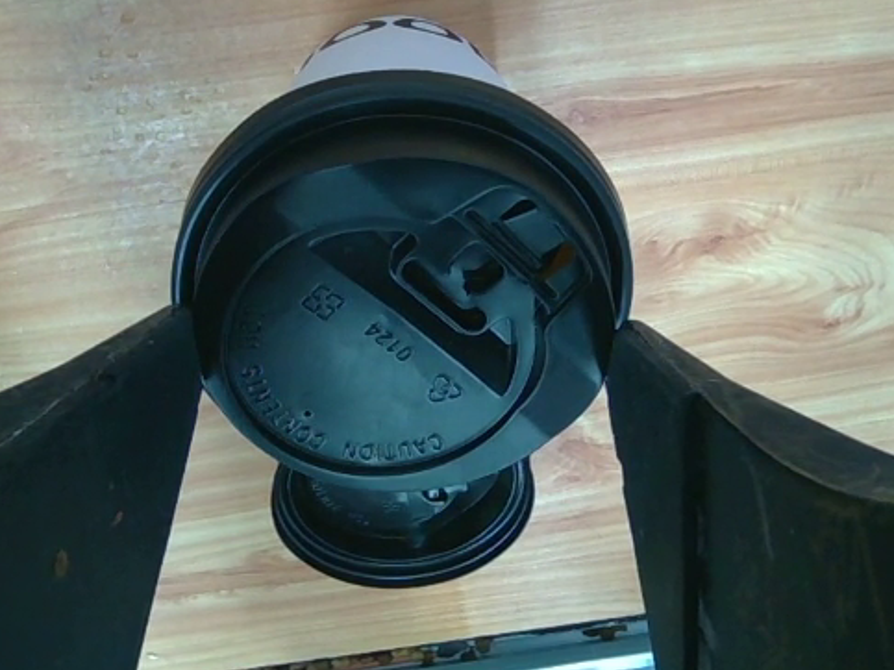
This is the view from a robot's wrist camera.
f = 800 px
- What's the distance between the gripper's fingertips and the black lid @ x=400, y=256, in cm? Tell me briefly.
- The Euclidean distance from the gripper fingertips to the black lid @ x=400, y=256 is 1.9 centimeters.
